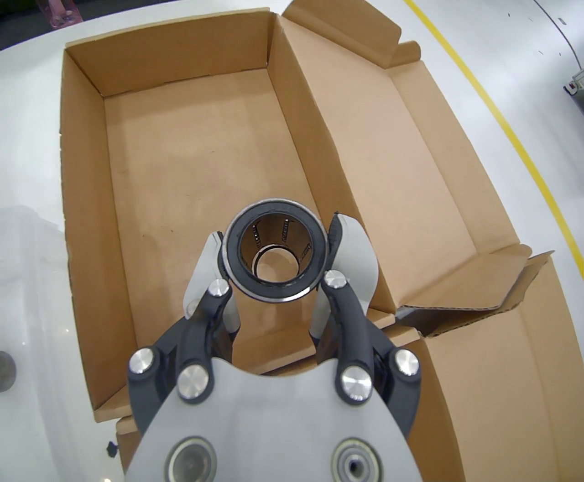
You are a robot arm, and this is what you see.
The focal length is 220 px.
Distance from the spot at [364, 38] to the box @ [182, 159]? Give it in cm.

28.1

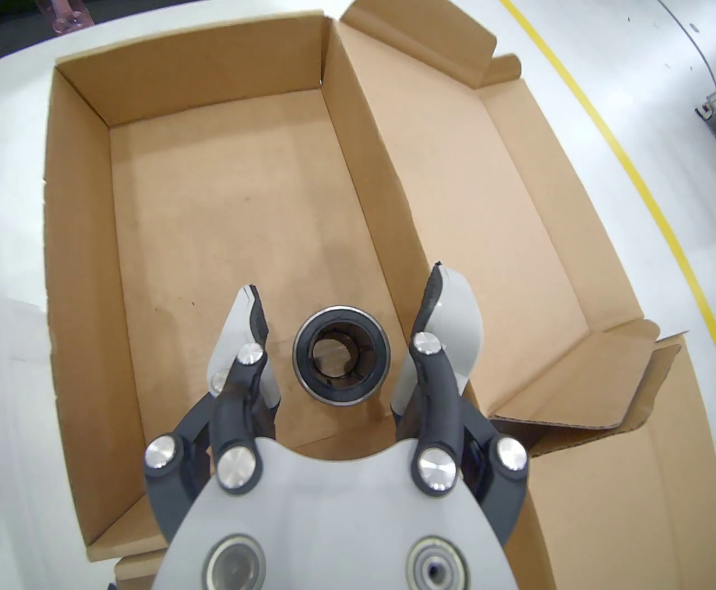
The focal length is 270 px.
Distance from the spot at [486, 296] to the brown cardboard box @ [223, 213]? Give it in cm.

21.2

